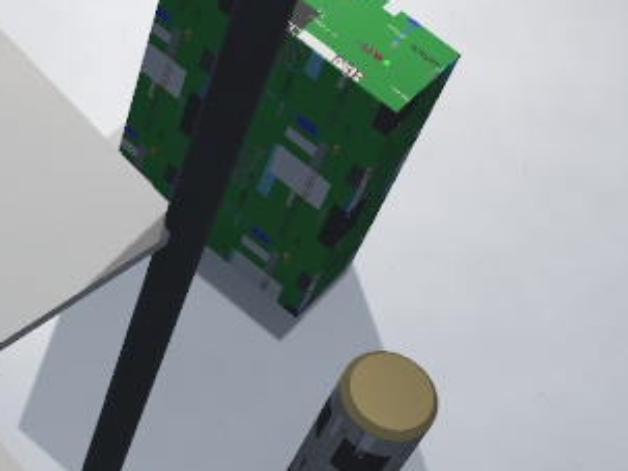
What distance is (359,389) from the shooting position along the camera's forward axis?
0.80 metres

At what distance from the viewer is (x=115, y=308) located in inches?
37.10

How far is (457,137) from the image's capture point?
3.601 ft

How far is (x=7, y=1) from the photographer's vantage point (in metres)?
1.06

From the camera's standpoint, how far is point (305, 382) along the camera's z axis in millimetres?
949

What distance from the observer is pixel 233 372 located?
36.97 inches

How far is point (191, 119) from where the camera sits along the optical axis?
3.018 feet

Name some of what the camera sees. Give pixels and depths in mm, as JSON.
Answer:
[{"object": "can", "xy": [357, 445], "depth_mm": 799}, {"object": "box", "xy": [307, 115], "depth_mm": 856}]
